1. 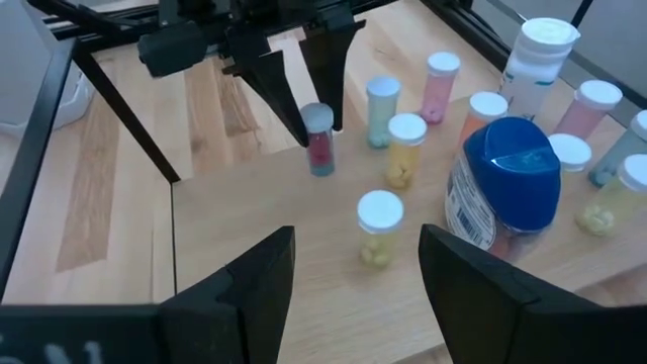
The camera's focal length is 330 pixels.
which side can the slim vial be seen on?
right
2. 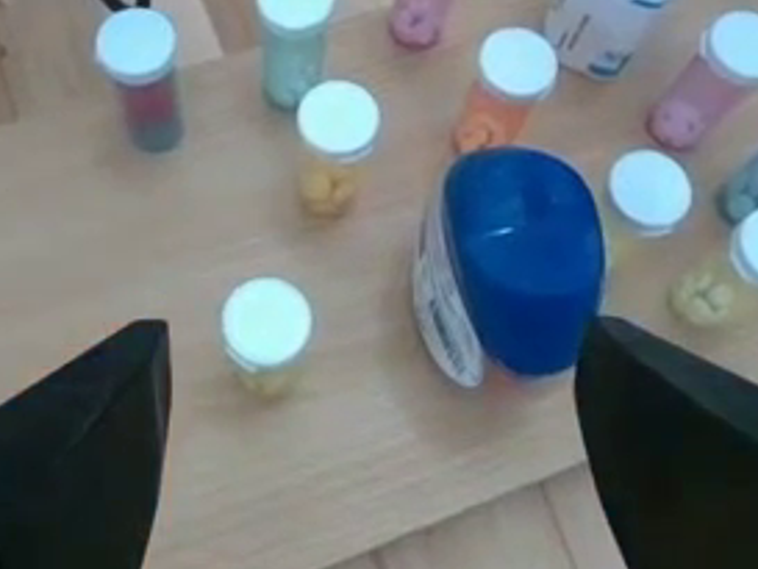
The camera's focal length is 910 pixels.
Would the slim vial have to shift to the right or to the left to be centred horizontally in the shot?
right
